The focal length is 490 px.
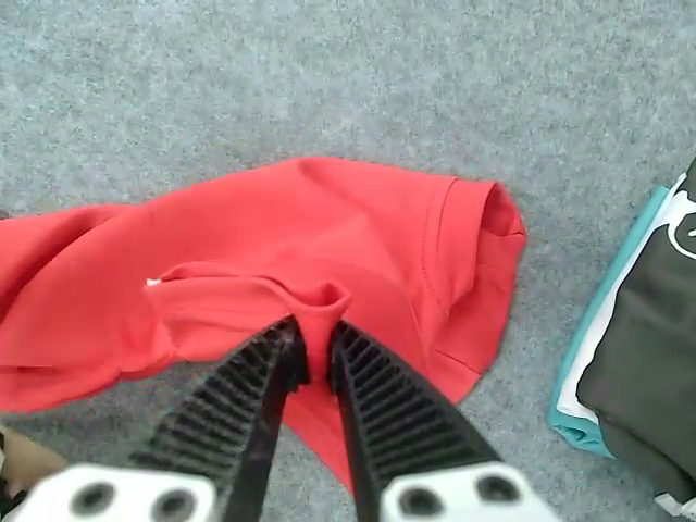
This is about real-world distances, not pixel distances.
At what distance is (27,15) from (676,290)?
0.374m

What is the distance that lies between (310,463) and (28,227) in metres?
0.196

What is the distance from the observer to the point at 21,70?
0.939 ft

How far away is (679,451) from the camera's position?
21.3cm

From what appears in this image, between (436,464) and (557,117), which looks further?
(557,117)

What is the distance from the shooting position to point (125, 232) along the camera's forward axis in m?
0.229

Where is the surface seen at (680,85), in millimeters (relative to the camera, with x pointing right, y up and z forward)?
(188, 95, 276)

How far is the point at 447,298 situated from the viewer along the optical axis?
24.8 centimetres

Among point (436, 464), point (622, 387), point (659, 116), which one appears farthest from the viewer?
point (659, 116)

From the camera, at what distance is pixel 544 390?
0.283 meters

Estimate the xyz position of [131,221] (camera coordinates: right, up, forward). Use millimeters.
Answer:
(-98, 16, 230)

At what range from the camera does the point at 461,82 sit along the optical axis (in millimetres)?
279

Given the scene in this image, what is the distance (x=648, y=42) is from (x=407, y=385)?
0.274 m

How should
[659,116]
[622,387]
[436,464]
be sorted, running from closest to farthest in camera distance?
[436,464]
[622,387]
[659,116]

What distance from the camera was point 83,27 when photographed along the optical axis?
28.4cm

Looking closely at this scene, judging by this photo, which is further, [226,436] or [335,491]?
[335,491]

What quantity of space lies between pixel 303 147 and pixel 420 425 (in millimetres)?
215

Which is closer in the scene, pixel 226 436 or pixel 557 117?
pixel 226 436

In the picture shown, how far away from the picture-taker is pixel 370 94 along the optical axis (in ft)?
0.920

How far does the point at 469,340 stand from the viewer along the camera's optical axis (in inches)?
10.51

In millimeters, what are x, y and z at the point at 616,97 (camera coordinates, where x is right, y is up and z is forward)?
(153, 88, 277)

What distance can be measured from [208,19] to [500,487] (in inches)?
11.20

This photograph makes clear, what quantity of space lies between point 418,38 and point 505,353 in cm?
18.5
